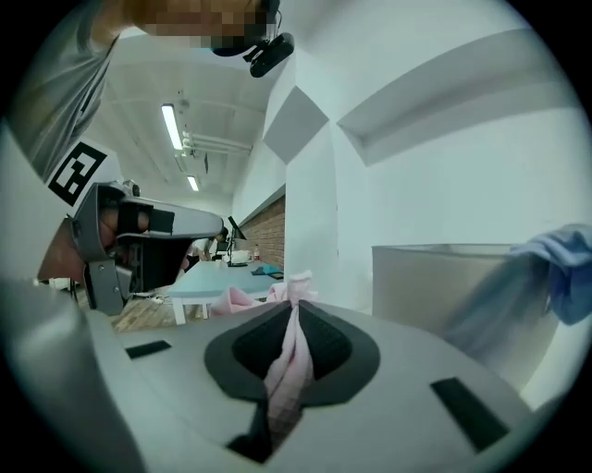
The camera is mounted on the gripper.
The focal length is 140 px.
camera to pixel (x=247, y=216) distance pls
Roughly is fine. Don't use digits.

Eighty-two inches

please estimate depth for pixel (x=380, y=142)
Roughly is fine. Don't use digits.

Seventeen inches

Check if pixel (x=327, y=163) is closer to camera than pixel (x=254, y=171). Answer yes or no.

Yes

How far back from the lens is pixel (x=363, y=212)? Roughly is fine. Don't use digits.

Eighteen inches

